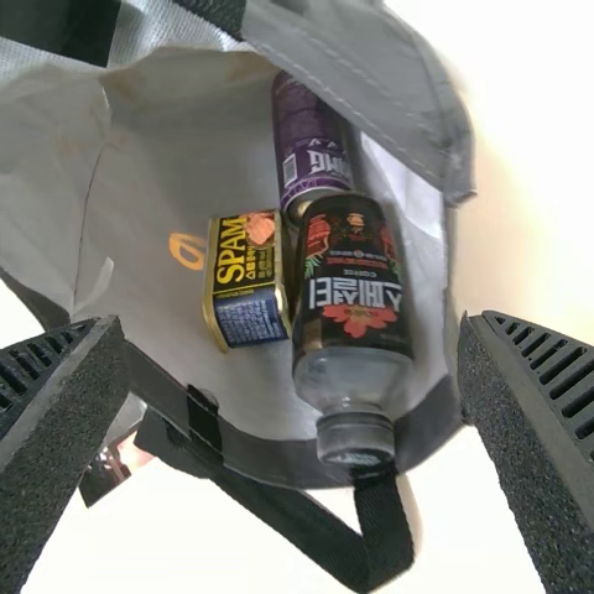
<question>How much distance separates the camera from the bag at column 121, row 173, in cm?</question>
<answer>It's 41.1 centimetres away.</answer>
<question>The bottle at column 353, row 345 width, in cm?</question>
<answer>Just about 6.3 centimetres.</answer>
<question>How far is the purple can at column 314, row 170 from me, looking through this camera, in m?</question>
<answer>Depth: 0.332 metres.</answer>
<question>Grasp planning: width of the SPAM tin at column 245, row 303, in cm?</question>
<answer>The SPAM tin at column 245, row 303: about 4.9 centimetres.</answer>
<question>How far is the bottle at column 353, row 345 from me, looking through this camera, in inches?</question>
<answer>Around 10.0 inches.</answer>
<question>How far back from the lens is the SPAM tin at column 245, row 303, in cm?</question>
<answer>Approximately 29.5 centimetres.</answer>
